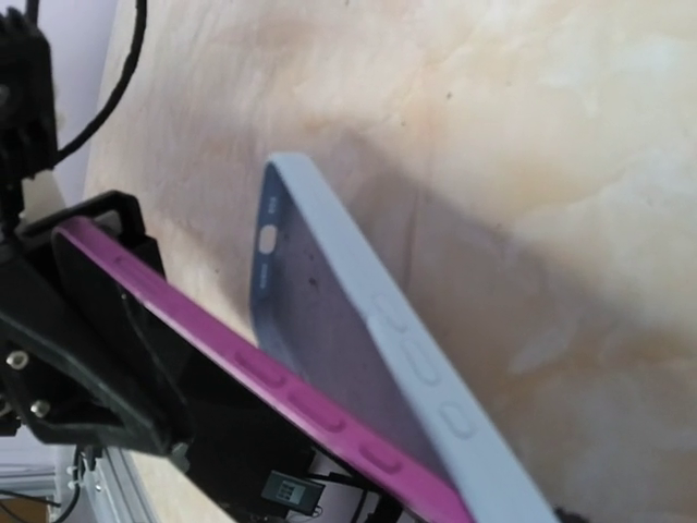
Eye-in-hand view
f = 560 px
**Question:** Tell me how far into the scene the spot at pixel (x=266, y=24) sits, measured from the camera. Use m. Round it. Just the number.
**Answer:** 0.25

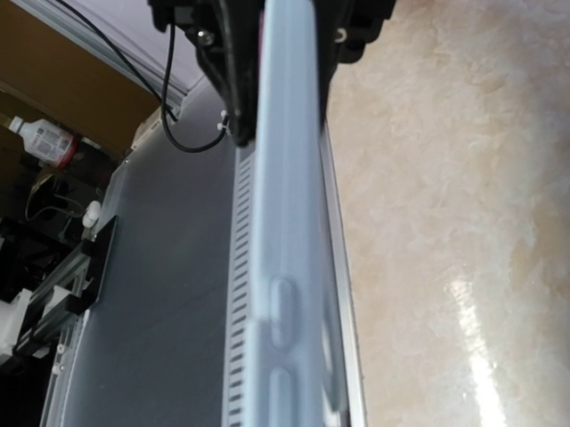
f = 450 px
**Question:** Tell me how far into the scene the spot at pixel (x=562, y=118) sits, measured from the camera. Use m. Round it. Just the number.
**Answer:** 0.24

